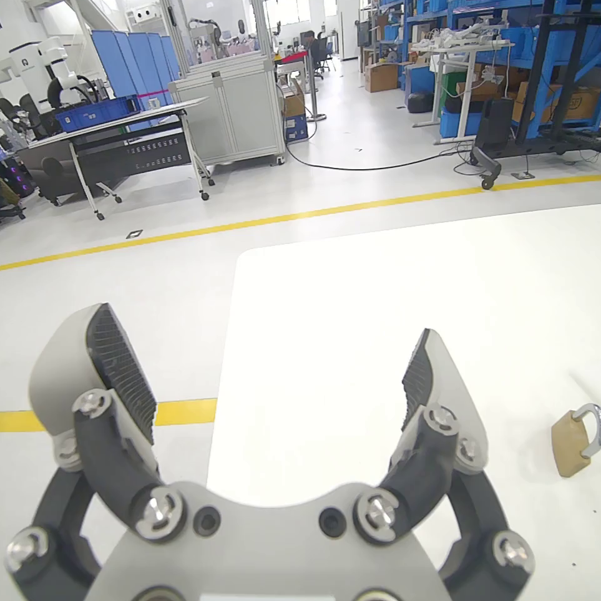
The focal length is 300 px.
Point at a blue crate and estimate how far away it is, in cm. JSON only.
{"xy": [78, 117], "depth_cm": 220.1}
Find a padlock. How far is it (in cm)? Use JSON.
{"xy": [572, 449], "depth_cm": 22.1}
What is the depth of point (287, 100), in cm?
322.9
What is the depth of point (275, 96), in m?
2.604
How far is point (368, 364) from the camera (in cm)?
33.2
